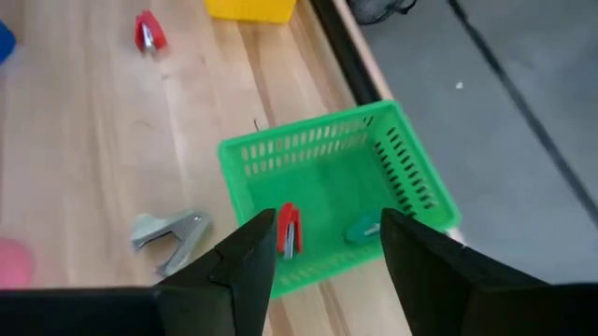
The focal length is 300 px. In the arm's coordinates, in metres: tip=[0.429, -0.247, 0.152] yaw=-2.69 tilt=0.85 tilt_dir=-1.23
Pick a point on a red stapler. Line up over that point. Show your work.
Red stapler: pixel (287, 230)
Spot straight below the gripper: (299, 272)
Offset right in the image ≈ -0.009 m
Offset up in the image ≈ 0.033 m
Image right, in the arm's axes = (cos(yaw), sin(yaw)) = (cos(-2.69), sin(-2.69)) = (-0.900, -0.436)
Image up, in the arm's axes = (-sin(yaw), cos(yaw)) = (0.436, -0.900)
Move = offset right * image right + offset up * image up = -0.009 * (-0.900, -0.436) + 0.033 * (0.436, -0.900) = (0.022, -0.026) m
New position = tip + move = (0.429, -0.247) + (0.022, -0.026) = (0.451, -0.273) m
Distance to move = sqrt(0.022^2 + (-0.026)^2) = 0.034 m
Lined up to begin with (within 0.02 m)? 0.034 >= 0.02, so no
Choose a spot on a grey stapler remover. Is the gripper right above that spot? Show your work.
Grey stapler remover: pixel (166, 229)
Spot straight below the gripper: (299, 272)
Offset right in the image ≈ -0.099 m
Offset up in the image ≈ 0.030 m
Image right, in the arm's axes = (cos(yaw), sin(yaw)) = (cos(-2.69), sin(-2.69)) = (-0.900, -0.436)
Image up, in the arm's axes = (-sin(yaw), cos(yaw)) = (0.436, -0.900)
Move = offset right * image right + offset up * image up = -0.099 * (-0.900, -0.436) + 0.030 * (0.436, -0.900) = (0.102, 0.016) m
New position = tip + move = (0.429, -0.247) + (0.102, 0.016) = (0.531, -0.231) m
Distance to move = sqrt(0.102^2 + 0.016^2) = 0.103 m
Lined up (within 0.02 m)? 0.103 >= 0.02, so no
